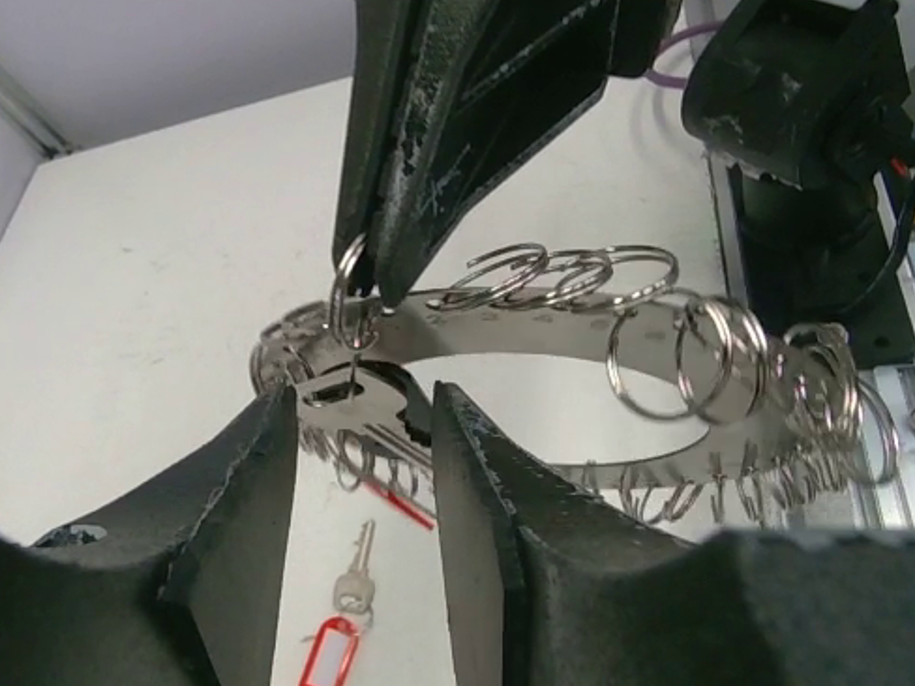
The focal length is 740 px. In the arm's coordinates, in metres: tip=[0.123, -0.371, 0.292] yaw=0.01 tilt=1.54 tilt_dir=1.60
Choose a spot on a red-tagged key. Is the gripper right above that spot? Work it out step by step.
Red-tagged key: at (334, 647)
Spot straight below the gripper: (602, 668)
Error right in the image ≈ -0.140 m
Error up in the image ≈ 0.020 m
Image right, in the arm's axes = (cos(yaw), sin(yaw)) = (cos(0.01), sin(0.01)) = (1.000, 0.010)
Image up, in the arm's axes = (-sin(yaw), cos(yaw)) = (-0.010, 1.000)
Move = error right × image right + error up × image up = -0.140 × (1.000, 0.010) + 0.020 × (-0.010, 1.000) = (-0.140, 0.019) m
Target = tip + move = (0.123, -0.371) + (-0.140, 0.019) = (-0.017, -0.352) m
Distance to move = √((-0.140)² + 0.019²) = 0.141 m
Lined up (within 0.02 m)? 0.141 ≥ 0.02, so no
